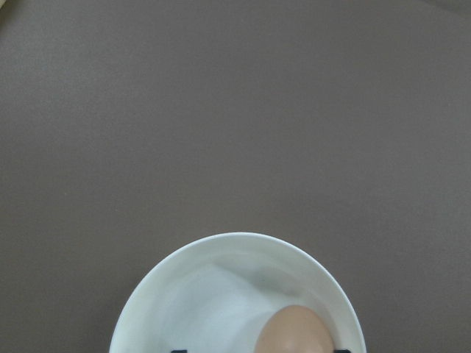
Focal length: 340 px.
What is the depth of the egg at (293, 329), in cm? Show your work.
Actual size ≈ 3.3 cm
Endpoints: (263, 329), (327, 329)
Apparent size = 327 - 263 = 64 px
Depth = focal length · actual size / apparent size = 340 · 3.3 / 64 = 17.5 cm
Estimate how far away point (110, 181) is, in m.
0.220
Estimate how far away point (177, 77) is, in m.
0.244
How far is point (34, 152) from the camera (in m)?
0.220
